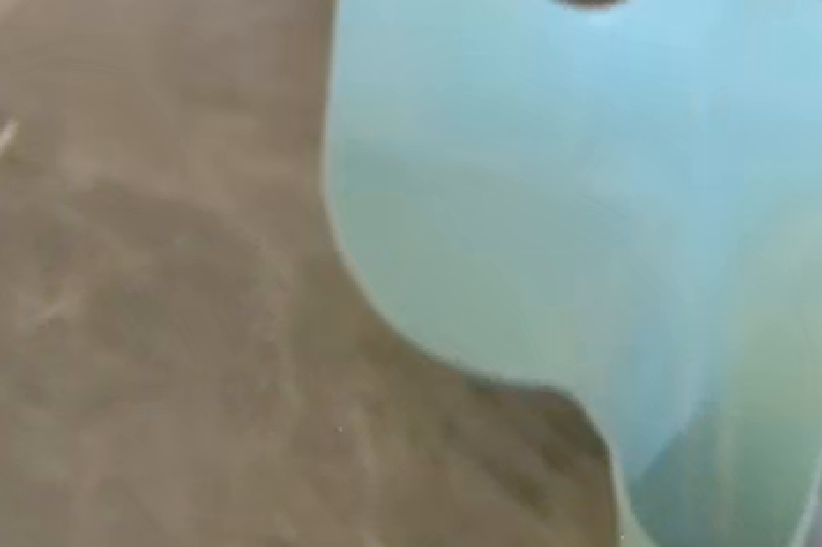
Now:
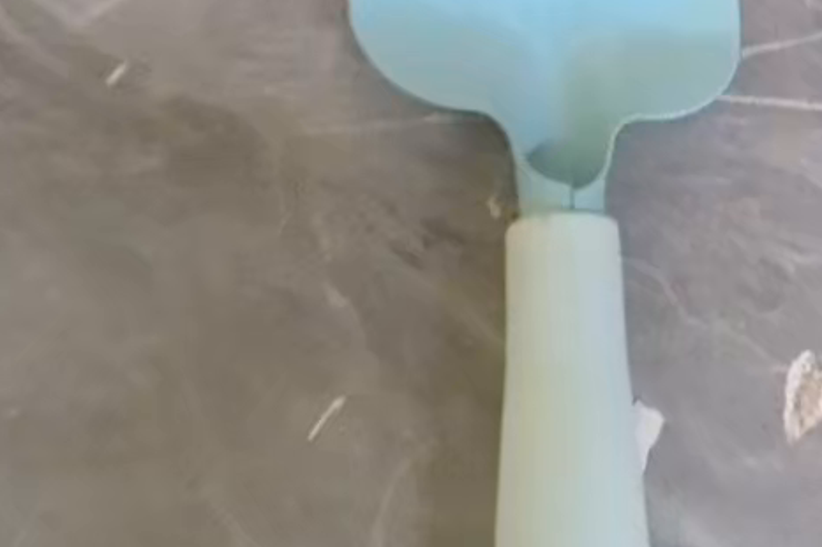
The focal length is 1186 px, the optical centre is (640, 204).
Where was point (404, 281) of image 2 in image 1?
[509, 530]
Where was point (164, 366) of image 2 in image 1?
out of view
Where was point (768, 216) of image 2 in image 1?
out of view
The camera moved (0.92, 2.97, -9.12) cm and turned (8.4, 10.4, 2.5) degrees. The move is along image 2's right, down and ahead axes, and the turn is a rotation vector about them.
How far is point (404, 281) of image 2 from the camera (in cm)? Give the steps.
Match in image 1: (509, 530)
Lens distortion: small, but non-square pixels can throw off triangulation
Estimated depth ≈ 18.3 cm
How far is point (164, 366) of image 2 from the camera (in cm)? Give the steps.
Match in image 1: out of view, so can't triangulate
Estimated depth ≈ 17.1 cm
